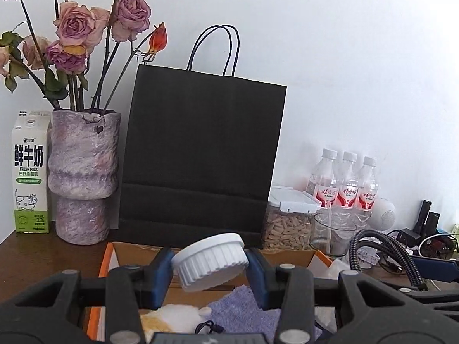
Can I get the width of the white ribbed cap seen at column 212, row 261? Use cm. No need to be exact.
3
What distance separates the white ribbed cap seen at column 212, row 261 from the camera? Use cm. No need to be exact.
13
How far from the camera would you say the milk carton is? Use cm. No need to be exact.
44
Distance of the white ribbed cap seen at column 212, row 261 relative to the milk carton seen at column 31, row 128? Use cm. No need to be exact.
47
